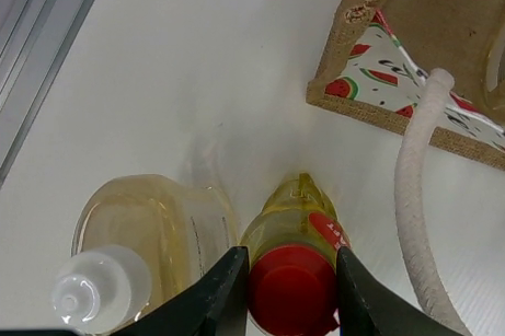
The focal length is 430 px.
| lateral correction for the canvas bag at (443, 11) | Right. |
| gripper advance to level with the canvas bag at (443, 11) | 0.231 m. |
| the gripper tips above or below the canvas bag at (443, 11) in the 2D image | Below. |
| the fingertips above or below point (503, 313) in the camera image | Above. |
